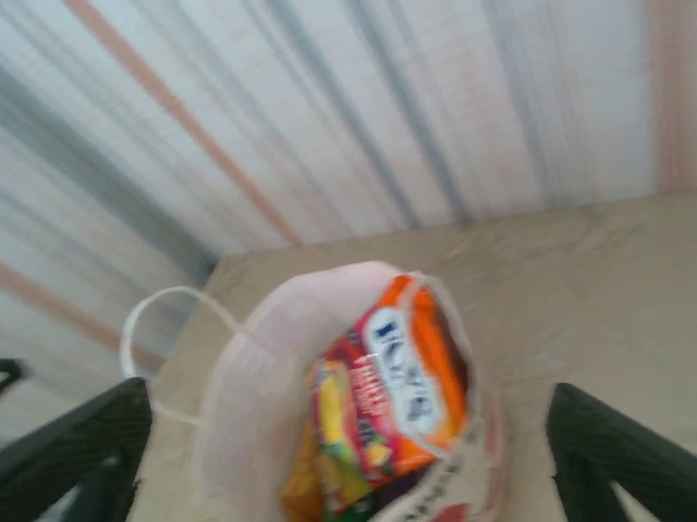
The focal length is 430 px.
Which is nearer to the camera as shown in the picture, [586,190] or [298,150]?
[586,190]

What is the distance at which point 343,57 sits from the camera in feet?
1.683

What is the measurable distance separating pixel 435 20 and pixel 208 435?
44.9 cm

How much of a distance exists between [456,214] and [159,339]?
0.687 m

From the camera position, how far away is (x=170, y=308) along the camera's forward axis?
0.966 meters

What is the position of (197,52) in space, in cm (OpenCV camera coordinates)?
(-19.8, -27.5, 56.9)

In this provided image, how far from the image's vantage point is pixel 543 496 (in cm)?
40.3

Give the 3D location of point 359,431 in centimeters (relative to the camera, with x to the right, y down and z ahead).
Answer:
(1.0, 12.6, 31.1)

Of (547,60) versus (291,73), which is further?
(291,73)

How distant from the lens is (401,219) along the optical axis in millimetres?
718

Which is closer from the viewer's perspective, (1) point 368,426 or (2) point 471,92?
(1) point 368,426

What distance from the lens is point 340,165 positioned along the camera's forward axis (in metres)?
0.662

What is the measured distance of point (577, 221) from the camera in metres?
0.567

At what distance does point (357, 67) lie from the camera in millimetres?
520

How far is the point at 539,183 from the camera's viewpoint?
57.5 centimetres

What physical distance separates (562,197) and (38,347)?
893 mm

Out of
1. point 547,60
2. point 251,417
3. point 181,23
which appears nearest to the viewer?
point 251,417

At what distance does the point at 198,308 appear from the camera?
93.2 cm

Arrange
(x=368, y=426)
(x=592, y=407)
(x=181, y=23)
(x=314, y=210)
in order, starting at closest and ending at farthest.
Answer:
(x=592, y=407) → (x=368, y=426) → (x=181, y=23) → (x=314, y=210)

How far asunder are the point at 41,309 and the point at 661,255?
0.954m

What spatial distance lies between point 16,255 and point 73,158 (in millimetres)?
209

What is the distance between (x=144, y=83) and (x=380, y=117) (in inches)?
14.44

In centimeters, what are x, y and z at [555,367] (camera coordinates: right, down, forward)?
(23.1, 12.0, 46.9)
